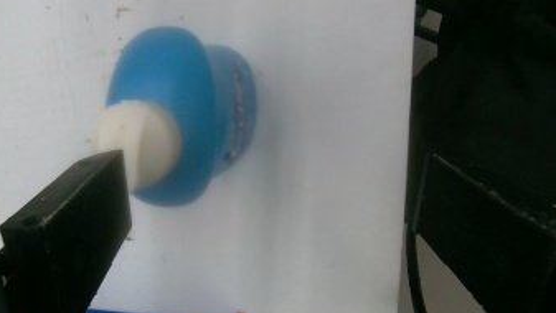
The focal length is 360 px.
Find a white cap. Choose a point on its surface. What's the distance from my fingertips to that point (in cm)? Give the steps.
Where the fingertips would meet: at (266, 182), depth ≈ 11.4 cm
White cap: at (137, 129), depth ≈ 12.7 cm
Forward = object depth - fingertip depth = 12.7 - 11.4 = 1.3 cm
Right of the fingertips ≈ -4.5 cm
Down from the fingertips ≈ -1.8 cm
Distance = √(forward² + right² + down²) = √(1.3² + (-4.5)² + (-1.8)²) = 5.0 cm
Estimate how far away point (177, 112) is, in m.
0.144
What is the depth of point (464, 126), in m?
0.385
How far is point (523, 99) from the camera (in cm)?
36.1
